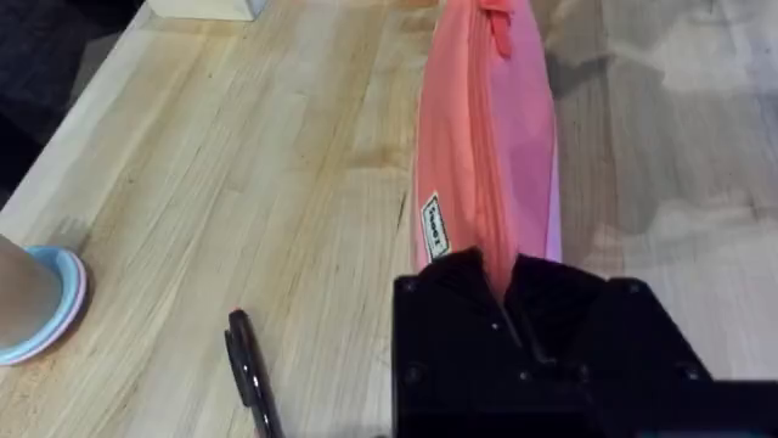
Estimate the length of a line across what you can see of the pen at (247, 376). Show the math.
Actual size ≈ 1.7 cm
Endpoints: (235, 380), (265, 371)
Apparent size = √((265 - 235)² + (380 - 371)²) = 31 px
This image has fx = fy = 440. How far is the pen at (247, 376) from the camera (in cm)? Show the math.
Distance from the camera = focal length · actual size / apparent size = 440 · 1.7 / 31 = 24.1 cm
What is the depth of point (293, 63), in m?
0.387
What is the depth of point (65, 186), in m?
0.351
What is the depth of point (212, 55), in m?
0.408
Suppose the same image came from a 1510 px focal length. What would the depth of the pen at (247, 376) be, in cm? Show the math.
Distance from the camera = focal length · actual size / apparent size = 1510 · 1.7 / 31 = 82.8 cm
